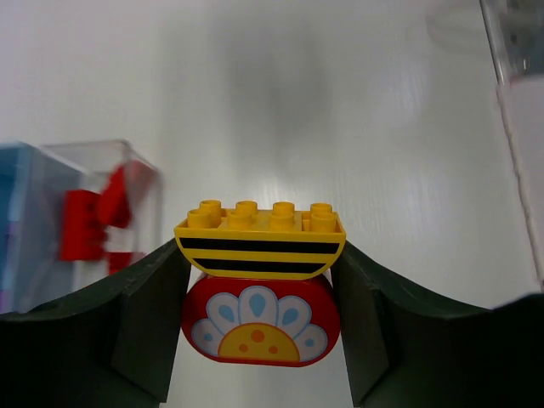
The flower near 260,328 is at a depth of 12.6 centimeters.
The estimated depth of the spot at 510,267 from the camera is 28.3 centimeters.
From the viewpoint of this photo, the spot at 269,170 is 32.2 centimeters away.
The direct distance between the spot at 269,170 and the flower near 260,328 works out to 21.2 centimeters.
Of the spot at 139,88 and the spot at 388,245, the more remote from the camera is the spot at 139,88.
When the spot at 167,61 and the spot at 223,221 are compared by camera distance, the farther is the spot at 167,61.
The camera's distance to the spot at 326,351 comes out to 12.6 centimeters.
